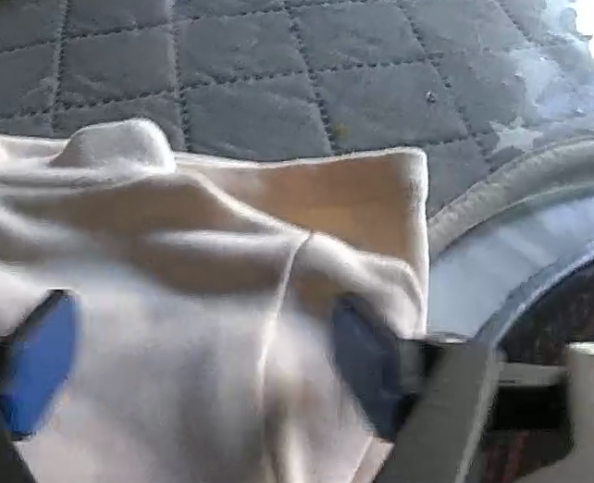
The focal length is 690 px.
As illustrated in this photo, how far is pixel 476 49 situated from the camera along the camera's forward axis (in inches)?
11.69

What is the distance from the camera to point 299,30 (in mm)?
306

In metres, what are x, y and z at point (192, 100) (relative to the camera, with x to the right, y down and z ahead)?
(-0.042, -0.057, 0.271)

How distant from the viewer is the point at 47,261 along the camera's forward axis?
0.192 meters

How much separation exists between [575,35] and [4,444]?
0.317 meters

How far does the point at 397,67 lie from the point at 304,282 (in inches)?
5.46

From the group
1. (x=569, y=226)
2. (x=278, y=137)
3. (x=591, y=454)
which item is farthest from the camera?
(x=278, y=137)

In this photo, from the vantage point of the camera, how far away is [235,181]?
8.71 inches

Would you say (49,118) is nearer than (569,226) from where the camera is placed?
No

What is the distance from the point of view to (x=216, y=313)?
18.1cm

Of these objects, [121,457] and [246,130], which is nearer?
[121,457]

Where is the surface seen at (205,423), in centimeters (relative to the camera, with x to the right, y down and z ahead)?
(-2.1, 4.4, 15.9)

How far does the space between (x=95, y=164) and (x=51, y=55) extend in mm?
112

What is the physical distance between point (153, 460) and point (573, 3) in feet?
0.994

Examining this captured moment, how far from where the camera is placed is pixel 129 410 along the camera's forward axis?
0.533ft

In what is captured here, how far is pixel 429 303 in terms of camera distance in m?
0.213

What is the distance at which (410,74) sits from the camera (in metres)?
0.285

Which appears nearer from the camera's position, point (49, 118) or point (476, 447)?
point (476, 447)

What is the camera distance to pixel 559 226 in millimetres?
233

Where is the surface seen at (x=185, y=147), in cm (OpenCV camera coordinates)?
(-4.2, -3.5, 25.3)

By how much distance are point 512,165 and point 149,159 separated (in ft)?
0.436

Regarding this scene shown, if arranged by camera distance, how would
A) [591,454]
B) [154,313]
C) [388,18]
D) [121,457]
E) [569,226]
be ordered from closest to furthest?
1. [591,454]
2. [121,457]
3. [154,313]
4. [569,226]
5. [388,18]

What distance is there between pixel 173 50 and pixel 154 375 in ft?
0.570
